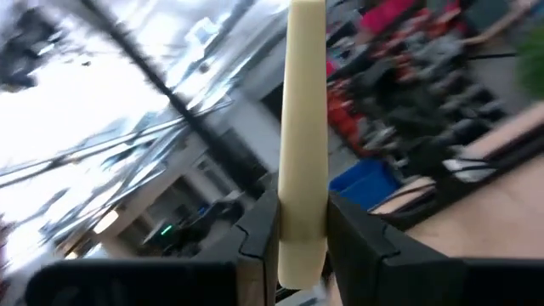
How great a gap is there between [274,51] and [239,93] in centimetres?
96.7

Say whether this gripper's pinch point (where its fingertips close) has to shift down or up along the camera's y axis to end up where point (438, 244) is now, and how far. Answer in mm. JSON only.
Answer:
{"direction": "down", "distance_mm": 158}

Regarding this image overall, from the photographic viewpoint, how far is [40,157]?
311.2 centimetres

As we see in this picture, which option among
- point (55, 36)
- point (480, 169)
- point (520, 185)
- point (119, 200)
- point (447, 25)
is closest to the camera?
point (520, 185)

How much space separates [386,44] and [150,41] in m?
2.65

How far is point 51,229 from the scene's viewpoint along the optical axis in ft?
12.52

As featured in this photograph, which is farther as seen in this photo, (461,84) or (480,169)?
(461,84)

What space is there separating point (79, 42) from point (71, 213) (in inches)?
106.48

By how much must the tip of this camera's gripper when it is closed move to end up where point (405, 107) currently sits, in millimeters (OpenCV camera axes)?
(188, -90, 299)

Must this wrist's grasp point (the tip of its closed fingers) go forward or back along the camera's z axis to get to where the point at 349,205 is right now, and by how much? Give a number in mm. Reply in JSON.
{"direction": "back", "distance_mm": 21}

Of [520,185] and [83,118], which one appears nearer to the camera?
[520,185]

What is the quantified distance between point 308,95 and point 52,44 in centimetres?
297.1

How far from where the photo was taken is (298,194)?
3.55 inches

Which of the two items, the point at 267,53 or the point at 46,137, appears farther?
the point at 267,53

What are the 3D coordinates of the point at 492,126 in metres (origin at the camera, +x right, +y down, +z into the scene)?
(1.588, -0.209, 1.960)

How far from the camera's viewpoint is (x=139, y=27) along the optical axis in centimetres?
293.6

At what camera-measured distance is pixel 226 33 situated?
3.99m

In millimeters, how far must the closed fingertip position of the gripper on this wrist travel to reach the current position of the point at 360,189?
2319

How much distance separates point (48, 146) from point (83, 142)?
0.45 m

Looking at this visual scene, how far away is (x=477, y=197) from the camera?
56.0 centimetres

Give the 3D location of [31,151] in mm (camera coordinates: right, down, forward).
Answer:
(-2636, -38, 2957)

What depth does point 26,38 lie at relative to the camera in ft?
6.86

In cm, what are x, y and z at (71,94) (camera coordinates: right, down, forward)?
(-210.1, -63.0, 282.8)

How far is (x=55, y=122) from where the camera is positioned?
2.94 metres

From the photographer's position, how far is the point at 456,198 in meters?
0.59

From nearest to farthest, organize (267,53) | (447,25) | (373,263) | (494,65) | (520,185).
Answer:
1. (373,263)
2. (520,185)
3. (447,25)
4. (494,65)
5. (267,53)

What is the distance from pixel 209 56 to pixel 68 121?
208.4 centimetres
